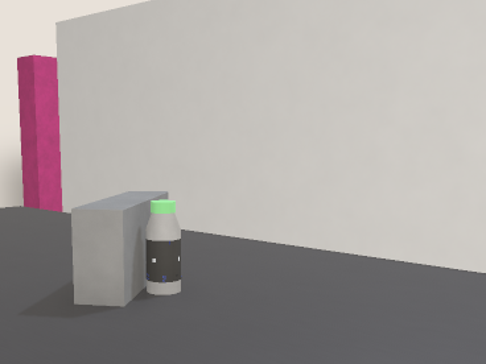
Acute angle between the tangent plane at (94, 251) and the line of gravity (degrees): 0
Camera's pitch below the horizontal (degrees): 4
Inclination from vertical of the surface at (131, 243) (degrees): 0
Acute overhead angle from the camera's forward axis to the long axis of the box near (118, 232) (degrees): 6
